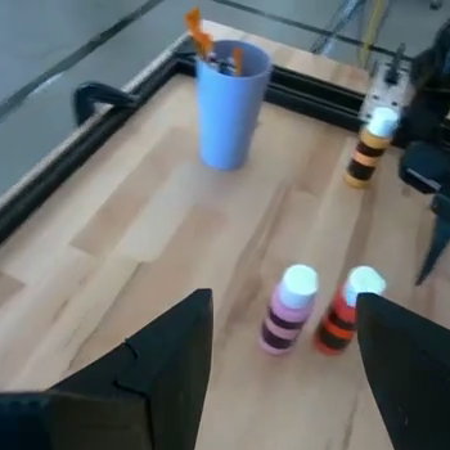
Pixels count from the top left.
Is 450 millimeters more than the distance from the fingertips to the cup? Yes
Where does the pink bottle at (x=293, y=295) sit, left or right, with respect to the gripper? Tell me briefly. Hmm, right.
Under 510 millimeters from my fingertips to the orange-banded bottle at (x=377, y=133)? Yes
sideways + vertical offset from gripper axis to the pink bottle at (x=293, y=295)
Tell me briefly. Shift 22 millimeters right and 87 millimeters down.
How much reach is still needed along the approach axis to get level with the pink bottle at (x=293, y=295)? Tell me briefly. Around 170 millimeters forward.
